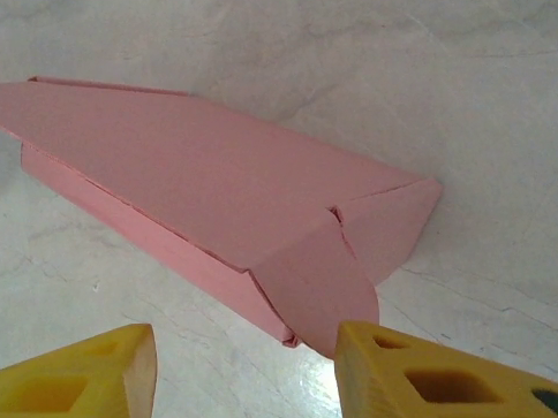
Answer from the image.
[request] Estimate the straight-line distance from the gripper tips to the box located at [196, 171].
(A) 20 millimetres
(B) 91 millimetres
(C) 55 millimetres
(D) 33 millimetres
[reply] C
